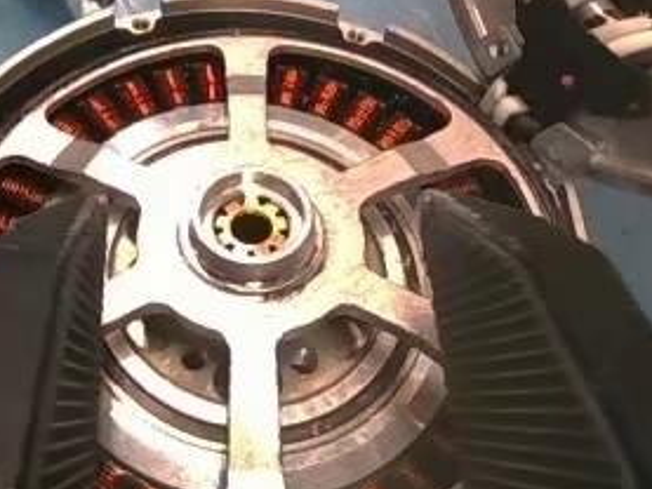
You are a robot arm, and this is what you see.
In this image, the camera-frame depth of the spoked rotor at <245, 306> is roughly 125 millimetres.
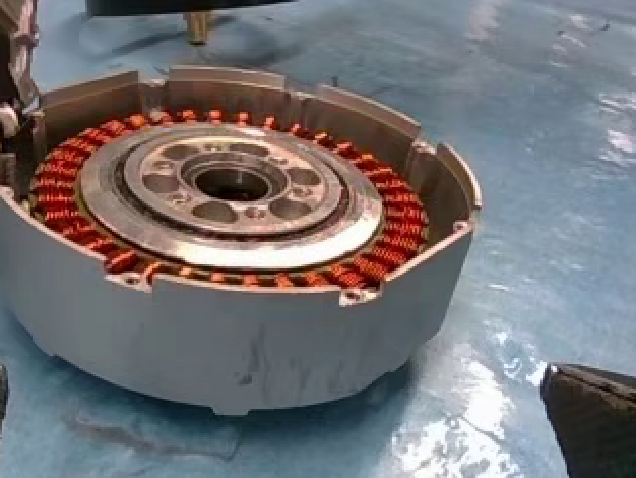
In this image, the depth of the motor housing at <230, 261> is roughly 135 millimetres.
